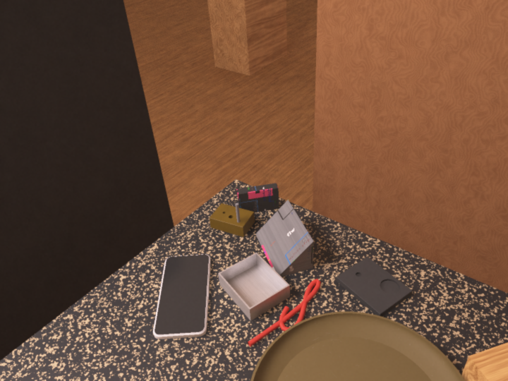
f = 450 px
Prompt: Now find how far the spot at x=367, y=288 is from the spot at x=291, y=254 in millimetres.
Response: 118

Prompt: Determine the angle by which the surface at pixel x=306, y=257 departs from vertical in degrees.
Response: 0

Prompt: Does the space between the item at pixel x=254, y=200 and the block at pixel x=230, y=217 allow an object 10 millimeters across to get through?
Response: no

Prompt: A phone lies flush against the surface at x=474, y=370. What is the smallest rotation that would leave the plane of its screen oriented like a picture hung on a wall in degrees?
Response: 0

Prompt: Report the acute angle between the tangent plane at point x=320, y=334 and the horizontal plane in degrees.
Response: 25

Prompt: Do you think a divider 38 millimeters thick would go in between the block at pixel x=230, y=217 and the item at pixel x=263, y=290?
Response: yes

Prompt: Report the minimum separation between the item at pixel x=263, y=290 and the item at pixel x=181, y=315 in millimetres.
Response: 15

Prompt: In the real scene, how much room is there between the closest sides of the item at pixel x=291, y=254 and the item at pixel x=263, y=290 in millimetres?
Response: 6

